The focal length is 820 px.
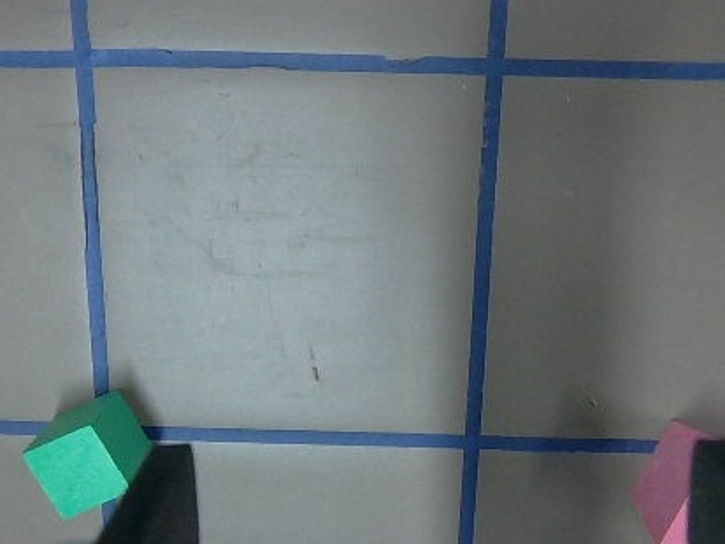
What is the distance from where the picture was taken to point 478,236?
1.623ft

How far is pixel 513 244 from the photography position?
0.495m

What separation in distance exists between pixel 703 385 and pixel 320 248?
0.839 feet

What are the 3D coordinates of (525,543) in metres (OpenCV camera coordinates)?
(0.109, 0.181, 0.548)

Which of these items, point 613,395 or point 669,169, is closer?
point 669,169

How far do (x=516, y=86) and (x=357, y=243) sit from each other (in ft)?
0.432

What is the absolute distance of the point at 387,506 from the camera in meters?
0.545

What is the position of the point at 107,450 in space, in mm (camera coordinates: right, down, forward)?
(-150, 105, 489)

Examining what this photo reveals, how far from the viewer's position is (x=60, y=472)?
1.617 ft

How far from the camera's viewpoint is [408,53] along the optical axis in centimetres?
46.9

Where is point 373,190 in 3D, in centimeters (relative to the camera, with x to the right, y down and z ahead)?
(0.6, -4.9, 49.0)

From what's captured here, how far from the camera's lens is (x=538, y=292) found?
0.502 metres

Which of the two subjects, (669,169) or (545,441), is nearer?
(669,169)

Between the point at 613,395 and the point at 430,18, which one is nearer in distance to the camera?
the point at 430,18

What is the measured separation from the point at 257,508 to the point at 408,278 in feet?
0.614

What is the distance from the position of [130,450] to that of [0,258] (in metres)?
0.142

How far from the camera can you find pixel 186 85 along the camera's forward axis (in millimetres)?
478

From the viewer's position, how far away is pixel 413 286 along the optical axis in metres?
0.505

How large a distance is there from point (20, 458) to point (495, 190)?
354mm

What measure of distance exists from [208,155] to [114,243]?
0.080 meters

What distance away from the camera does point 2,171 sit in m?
0.496
